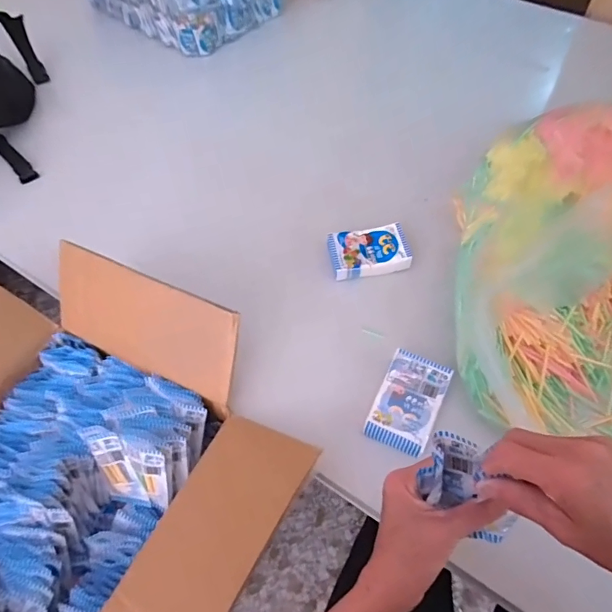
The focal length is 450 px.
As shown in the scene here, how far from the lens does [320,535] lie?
1052 millimetres

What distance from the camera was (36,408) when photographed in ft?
1.838

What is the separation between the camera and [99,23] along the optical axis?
3.430 ft

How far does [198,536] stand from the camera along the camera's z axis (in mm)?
434

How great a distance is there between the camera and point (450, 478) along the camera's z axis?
35.1 cm

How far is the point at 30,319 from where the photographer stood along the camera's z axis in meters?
0.577

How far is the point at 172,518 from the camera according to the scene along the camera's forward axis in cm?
45.9

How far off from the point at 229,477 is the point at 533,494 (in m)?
0.295

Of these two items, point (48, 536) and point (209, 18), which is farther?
point (209, 18)

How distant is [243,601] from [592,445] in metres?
0.969

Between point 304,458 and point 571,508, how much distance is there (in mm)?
242

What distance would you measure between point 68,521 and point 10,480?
0.266 ft

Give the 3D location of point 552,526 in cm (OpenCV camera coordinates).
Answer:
(15.6, 14.0, 27.5)

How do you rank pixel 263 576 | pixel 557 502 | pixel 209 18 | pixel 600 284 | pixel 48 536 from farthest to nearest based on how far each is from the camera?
1. pixel 263 576
2. pixel 209 18
3. pixel 600 284
4. pixel 48 536
5. pixel 557 502

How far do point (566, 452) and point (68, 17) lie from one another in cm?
129.0

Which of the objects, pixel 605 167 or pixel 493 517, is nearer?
pixel 493 517

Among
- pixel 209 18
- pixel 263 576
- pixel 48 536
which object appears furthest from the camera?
pixel 263 576

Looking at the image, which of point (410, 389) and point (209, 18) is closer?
point (410, 389)

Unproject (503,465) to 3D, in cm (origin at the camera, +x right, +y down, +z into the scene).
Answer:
(12.7, 10.3, 28.2)

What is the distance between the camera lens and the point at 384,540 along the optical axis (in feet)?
1.091

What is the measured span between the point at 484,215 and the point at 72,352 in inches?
21.61

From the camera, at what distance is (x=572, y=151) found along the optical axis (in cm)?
56.4

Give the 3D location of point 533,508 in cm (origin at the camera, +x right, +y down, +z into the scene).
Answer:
(14.6, 13.0, 28.0)
